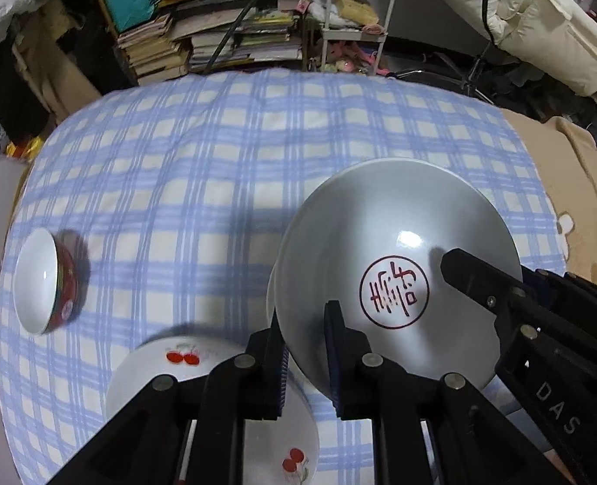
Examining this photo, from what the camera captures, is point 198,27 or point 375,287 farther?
point 198,27

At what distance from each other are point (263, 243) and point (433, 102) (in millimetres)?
318

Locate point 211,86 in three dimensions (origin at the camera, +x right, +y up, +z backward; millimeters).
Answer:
(-127, 221, -324)

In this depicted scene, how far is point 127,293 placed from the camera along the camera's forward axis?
0.731ft

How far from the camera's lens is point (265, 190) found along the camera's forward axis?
26.3 cm

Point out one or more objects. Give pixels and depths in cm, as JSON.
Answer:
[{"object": "checked cloth", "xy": [233, 166], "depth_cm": 27.2}, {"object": "white bowl", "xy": [399, 271], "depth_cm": 14.1}]

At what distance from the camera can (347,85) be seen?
32.1 cm

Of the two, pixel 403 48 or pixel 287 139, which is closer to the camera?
pixel 287 139

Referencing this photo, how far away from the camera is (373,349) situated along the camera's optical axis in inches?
5.23

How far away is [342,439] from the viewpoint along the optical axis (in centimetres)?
19.1

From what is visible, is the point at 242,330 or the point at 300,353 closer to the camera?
the point at 300,353

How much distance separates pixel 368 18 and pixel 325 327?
0.817 metres

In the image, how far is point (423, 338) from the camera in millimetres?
131

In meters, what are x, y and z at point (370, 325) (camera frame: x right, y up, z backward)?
(0.038, -0.045, -0.136)

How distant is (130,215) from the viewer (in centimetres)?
25.0

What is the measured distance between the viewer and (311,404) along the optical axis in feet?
0.654

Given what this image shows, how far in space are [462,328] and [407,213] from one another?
0.069 m

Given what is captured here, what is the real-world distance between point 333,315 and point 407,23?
1.383 m
